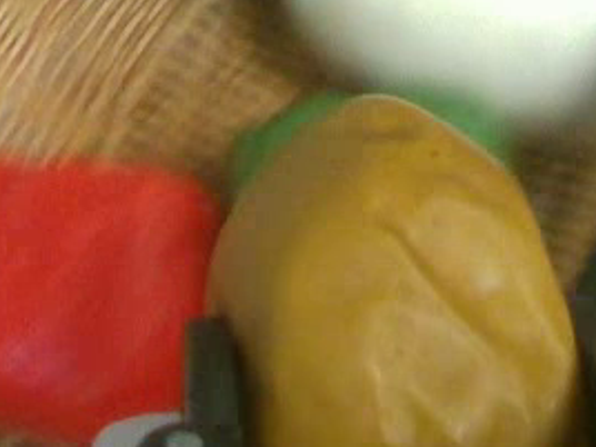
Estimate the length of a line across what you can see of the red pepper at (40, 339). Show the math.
Actual size ≈ 6.2 cm
Opposite edges: (23, 434), (73, 163)
Size in the image = √((73 − 23)² + (434 − 163)²) = 276 px
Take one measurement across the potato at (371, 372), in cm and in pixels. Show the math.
Actual size ≈ 4.0 cm
Opposite edges: (253, 411), (565, 311)
Size in the image = √((565 − 253)² + (411 − 311)²) = 328 px
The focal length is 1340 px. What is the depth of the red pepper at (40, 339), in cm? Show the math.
Distance = focal length × actual size ÷ size in the image = 1340 × 6.2 ÷ 276 = 30.1 cm
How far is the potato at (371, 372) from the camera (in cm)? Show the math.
Distance = focal length × actual size ÷ size in the image = 1340 × 4.0 ÷ 328 = 16.3 cm
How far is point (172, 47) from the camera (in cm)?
37.7
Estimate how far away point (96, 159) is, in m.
0.369
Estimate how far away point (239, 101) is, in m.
0.374
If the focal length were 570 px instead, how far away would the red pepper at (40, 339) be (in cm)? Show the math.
Distance = focal length × actual size ÷ size in the image = 570 × 6.2 ÷ 276 = 12.8 cm
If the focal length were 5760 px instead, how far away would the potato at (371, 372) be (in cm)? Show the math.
Distance = focal length × actual size ÷ size in the image = 5760 × 4.0 ÷ 328 = 70.2 cm
